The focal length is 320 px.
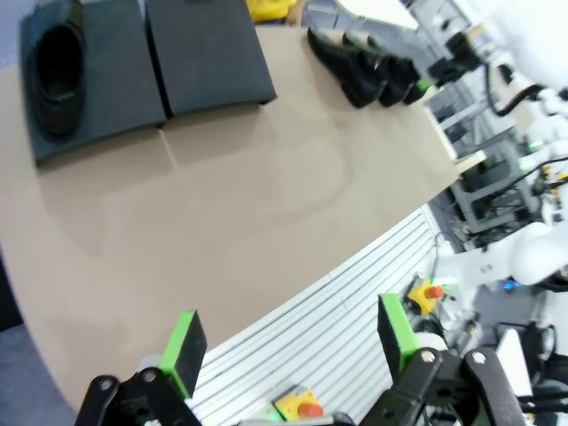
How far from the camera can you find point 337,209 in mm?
659

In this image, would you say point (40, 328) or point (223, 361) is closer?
point (40, 328)

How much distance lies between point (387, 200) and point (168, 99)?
21.21 inches

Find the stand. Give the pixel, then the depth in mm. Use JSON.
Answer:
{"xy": [209, 53], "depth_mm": 503}

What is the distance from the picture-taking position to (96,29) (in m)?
0.381

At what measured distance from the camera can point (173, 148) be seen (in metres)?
0.515

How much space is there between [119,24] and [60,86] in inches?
5.66

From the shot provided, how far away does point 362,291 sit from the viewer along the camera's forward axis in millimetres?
810

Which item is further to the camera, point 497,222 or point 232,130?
point 497,222

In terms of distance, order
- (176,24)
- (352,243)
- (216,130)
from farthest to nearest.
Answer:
(352,243) > (216,130) > (176,24)

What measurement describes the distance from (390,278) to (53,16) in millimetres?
946

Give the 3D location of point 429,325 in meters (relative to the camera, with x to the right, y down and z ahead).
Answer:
(0.432, 0.324, 0.875)

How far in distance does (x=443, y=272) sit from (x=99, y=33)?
1.056 metres

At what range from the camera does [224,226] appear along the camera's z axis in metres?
0.524

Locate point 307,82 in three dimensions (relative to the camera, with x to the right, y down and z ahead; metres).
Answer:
(0.052, -0.325, 0.734)

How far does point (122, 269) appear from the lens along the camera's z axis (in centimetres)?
42.0

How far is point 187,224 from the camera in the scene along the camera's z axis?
1.614ft

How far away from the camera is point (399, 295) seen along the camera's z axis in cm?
87.5
